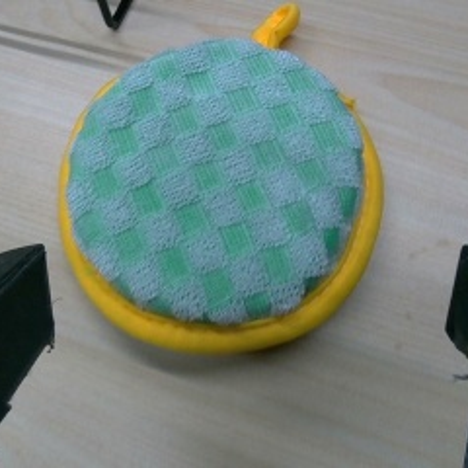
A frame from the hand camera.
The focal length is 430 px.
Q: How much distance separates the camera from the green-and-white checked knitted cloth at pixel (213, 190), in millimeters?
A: approx. 140 millimeters
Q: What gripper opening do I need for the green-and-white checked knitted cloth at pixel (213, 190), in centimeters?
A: approx. 9.7 centimeters
